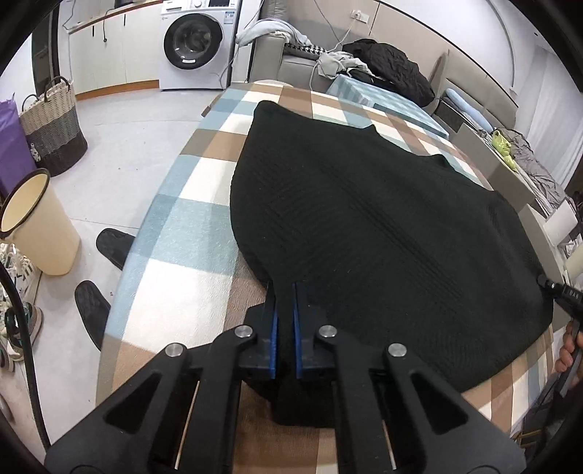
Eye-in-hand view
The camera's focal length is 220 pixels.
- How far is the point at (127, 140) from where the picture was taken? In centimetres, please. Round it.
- 103 centimetres
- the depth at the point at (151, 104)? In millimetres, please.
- 1349 millimetres
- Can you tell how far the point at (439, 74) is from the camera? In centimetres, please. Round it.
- 181 centimetres
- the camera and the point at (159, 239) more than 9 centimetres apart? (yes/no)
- yes
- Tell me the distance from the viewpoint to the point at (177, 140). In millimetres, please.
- 1094 millimetres
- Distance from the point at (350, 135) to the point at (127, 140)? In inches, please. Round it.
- 53 inches
